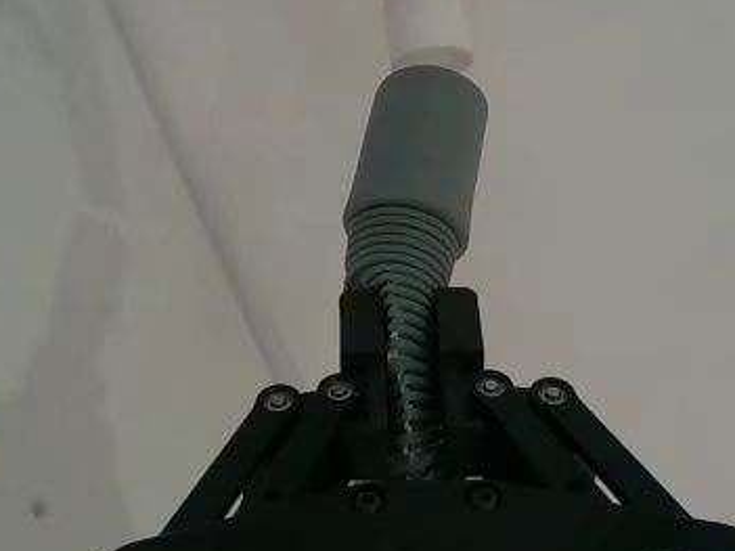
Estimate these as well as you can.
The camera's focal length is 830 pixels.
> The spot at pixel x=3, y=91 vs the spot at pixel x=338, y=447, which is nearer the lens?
The spot at pixel x=338, y=447
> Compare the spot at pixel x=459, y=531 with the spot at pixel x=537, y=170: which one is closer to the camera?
The spot at pixel x=459, y=531
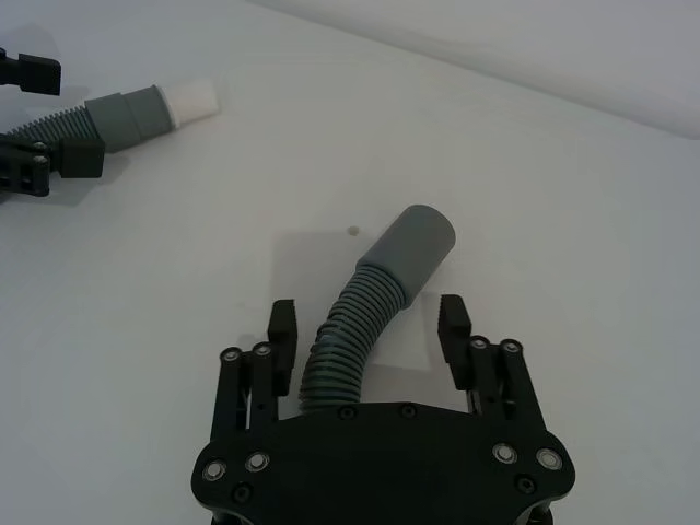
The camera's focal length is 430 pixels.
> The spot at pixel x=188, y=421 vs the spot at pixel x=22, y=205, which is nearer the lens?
The spot at pixel x=188, y=421
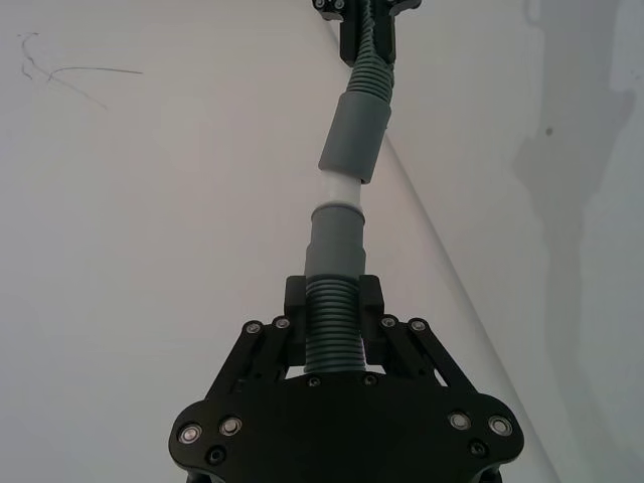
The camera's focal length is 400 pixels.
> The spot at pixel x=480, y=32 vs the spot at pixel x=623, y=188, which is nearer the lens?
The spot at pixel x=623, y=188
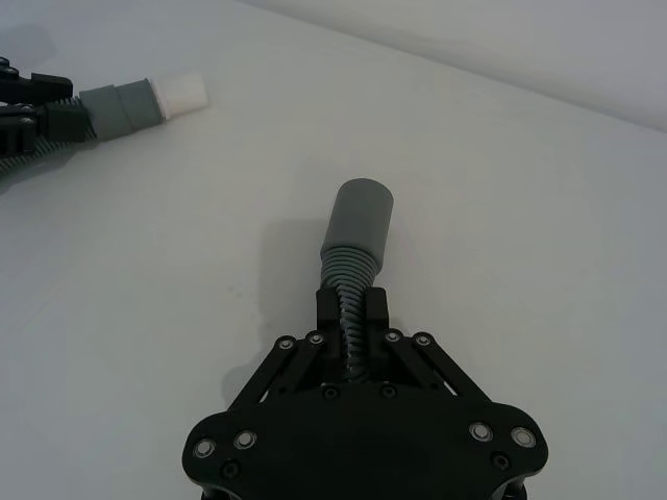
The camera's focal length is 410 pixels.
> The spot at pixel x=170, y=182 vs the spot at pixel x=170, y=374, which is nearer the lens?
The spot at pixel x=170, y=374
